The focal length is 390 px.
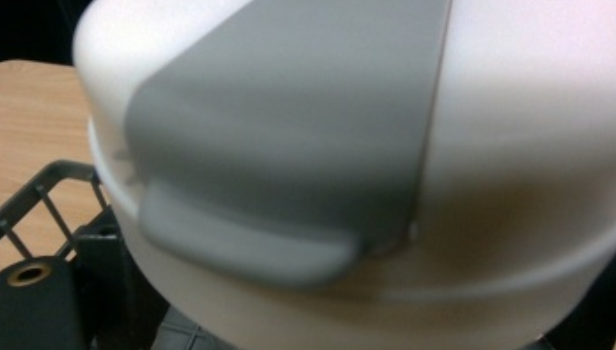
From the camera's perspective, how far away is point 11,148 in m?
0.342

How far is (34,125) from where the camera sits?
1.212ft

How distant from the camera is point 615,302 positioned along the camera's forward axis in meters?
0.075

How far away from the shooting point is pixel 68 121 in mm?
375

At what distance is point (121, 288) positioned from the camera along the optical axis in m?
0.074

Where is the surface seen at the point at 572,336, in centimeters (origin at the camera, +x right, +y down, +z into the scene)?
(5.2, 3.2, 7.8)

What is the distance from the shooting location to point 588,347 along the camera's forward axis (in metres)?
0.079

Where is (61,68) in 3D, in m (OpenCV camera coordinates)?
(-0.306, -0.132, 0.463)

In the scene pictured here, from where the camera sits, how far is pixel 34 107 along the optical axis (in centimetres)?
39.6

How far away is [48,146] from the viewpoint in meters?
0.344

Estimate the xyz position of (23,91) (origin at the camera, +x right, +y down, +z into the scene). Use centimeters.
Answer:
(-32.2, -9.4, 42.1)

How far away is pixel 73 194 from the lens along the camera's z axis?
0.973ft
